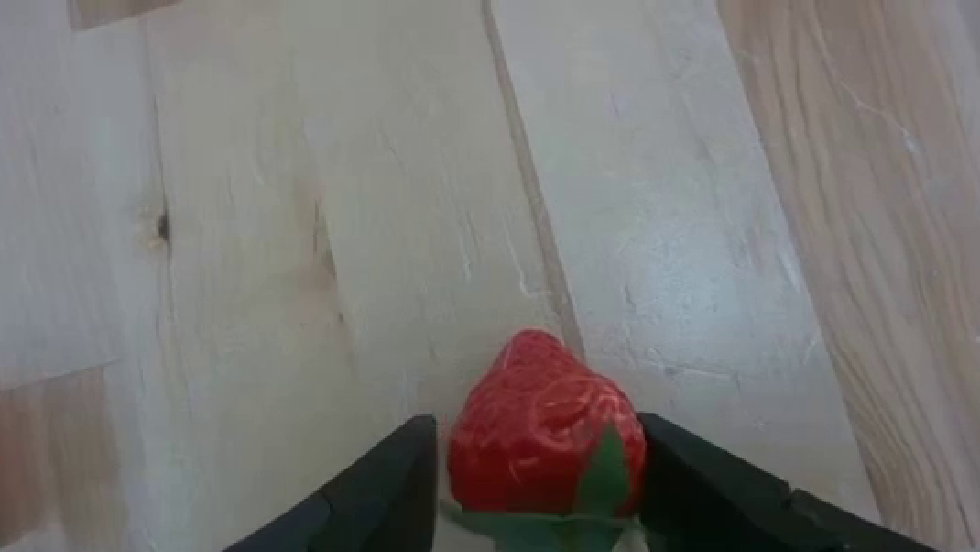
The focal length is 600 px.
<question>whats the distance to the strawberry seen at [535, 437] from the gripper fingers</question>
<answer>27 mm</answer>
